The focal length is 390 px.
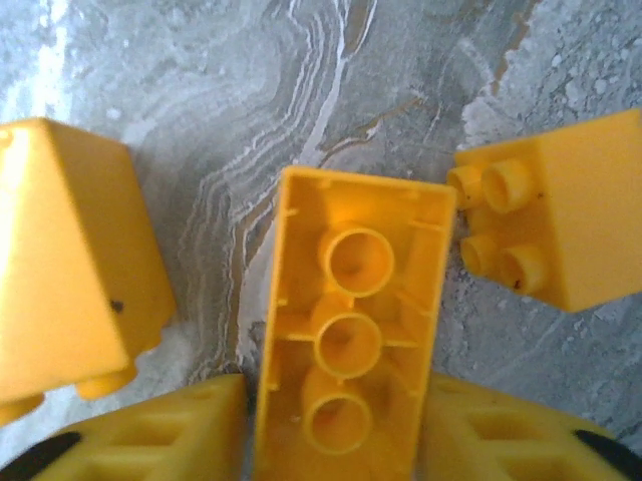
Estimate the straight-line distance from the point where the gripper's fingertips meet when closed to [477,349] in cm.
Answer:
4.1

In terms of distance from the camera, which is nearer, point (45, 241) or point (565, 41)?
point (45, 241)

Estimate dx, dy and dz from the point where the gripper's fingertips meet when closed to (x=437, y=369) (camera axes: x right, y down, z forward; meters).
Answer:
(0.029, -0.002, 0.007)

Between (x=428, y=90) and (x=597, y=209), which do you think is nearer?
(x=597, y=209)

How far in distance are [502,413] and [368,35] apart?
0.270 ft

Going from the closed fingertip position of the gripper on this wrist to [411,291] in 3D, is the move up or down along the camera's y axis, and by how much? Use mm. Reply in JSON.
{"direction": "up", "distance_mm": 26}

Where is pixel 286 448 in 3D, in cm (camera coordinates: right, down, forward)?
(-0.7, 4.1, 7.7)

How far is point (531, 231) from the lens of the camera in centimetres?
7.1

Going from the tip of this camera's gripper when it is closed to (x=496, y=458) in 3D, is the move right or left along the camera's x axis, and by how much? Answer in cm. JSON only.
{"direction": "right", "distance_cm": 2.4}

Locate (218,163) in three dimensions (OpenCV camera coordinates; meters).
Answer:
(-0.023, -0.017, 0.087)

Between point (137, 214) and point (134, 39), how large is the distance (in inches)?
1.47

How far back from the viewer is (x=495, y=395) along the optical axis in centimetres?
7.6

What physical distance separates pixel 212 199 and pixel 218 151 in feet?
0.04

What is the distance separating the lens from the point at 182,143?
8.6 centimetres

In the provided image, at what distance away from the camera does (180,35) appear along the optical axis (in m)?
0.08

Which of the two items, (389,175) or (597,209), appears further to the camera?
(389,175)

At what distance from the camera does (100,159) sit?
0.07 meters

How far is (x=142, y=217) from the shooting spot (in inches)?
3.24

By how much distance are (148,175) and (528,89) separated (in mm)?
91

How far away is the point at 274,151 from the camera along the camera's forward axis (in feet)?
0.29

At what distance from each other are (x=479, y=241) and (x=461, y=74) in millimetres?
39

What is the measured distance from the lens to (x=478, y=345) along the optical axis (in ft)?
0.33

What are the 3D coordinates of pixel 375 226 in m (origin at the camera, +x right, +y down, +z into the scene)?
(0.010, -0.003, 0.073)

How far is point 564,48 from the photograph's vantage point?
9.4cm

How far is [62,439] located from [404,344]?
0.06m
